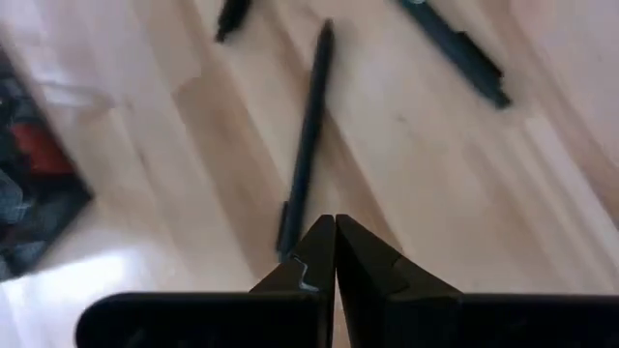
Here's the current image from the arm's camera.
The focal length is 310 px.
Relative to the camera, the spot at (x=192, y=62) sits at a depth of 8in.
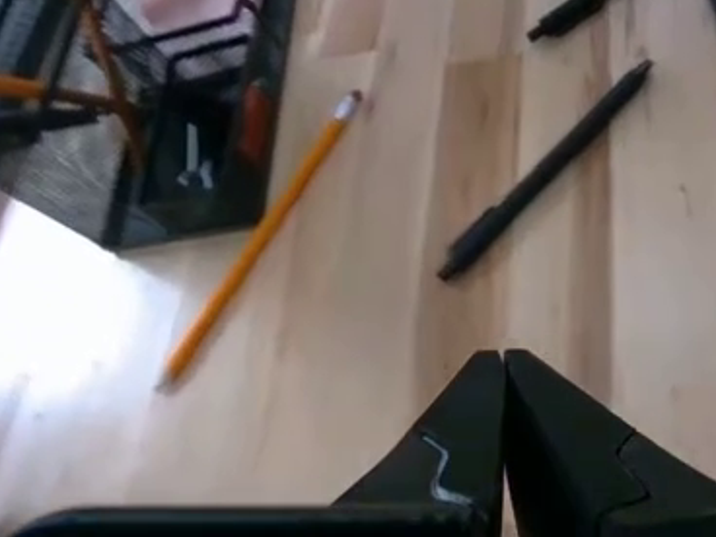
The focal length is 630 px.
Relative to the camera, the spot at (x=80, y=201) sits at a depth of 14in.
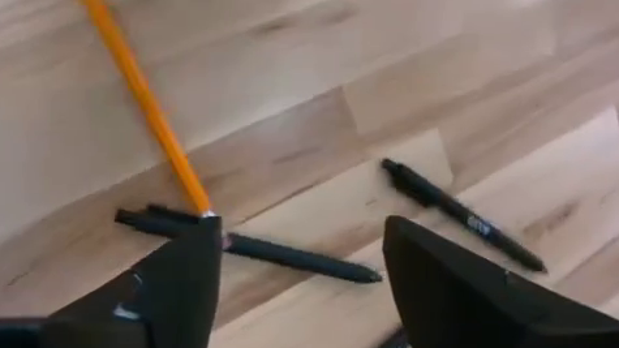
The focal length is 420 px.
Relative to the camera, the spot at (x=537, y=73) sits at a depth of 11in.
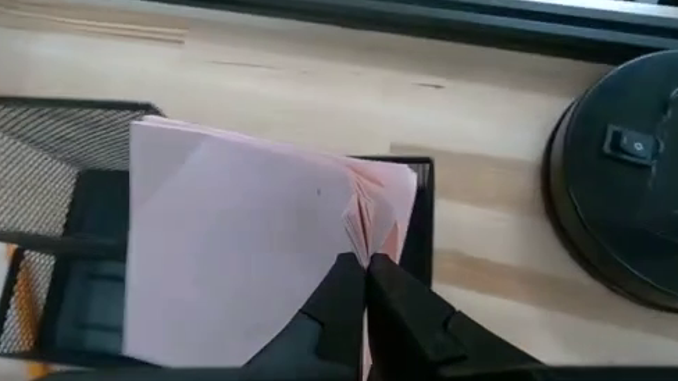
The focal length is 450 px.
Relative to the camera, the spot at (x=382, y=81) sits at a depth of 10in.
